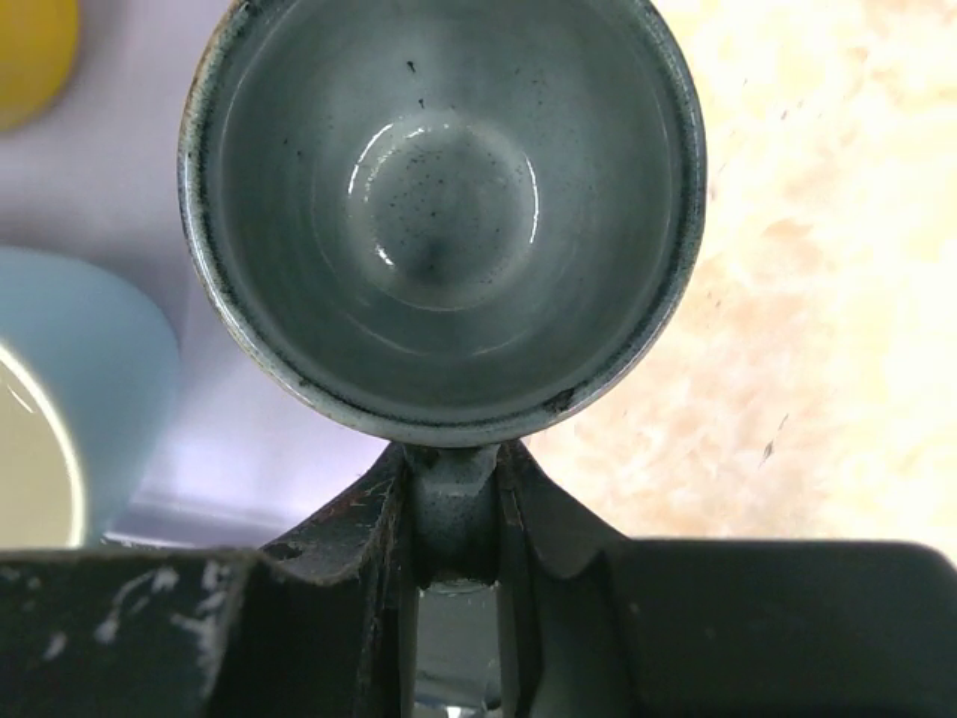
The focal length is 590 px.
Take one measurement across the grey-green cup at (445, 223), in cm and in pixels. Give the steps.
Real size ≈ 8.2 cm
Opposite edges: (184, 223), (702, 223)
Size in pixels = 702 - 184 = 518 px
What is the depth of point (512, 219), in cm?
12.7
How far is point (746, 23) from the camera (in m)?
0.214
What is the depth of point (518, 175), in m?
0.125
